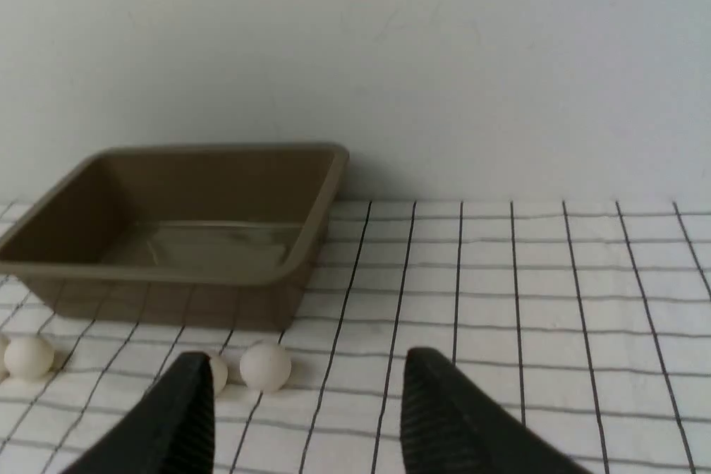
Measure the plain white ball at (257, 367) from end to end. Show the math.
Physical size ~ 4.1 cm
Opposite edges: (239, 367), (291, 367)
Apparent size = 291 - 239 = 52 px
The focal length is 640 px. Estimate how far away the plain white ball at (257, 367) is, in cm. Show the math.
Distance = focal length * physical size / apparent size = 640 * 4.1 / 52 = 50.5 cm
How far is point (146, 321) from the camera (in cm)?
59.4
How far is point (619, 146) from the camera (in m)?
0.597
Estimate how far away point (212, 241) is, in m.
0.691
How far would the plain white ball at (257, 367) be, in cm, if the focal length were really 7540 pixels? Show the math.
Distance = focal length * physical size / apparent size = 7540 * 4.1 / 52 = 594.5 cm
